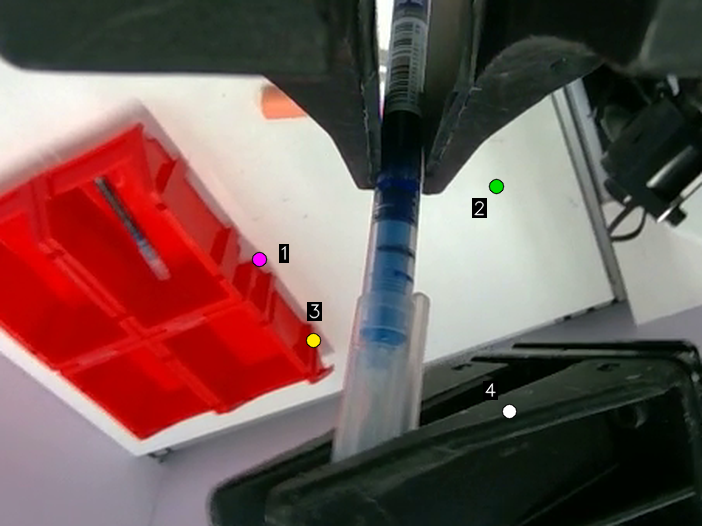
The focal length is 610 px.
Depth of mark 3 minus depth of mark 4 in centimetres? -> around 59.2 centimeters
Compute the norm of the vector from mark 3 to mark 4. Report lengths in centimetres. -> around 59.9 centimeters
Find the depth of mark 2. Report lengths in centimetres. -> around 59.8 centimeters
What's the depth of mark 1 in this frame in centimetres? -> around 65.9 centimeters
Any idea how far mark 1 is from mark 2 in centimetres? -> around 26.0 centimeters
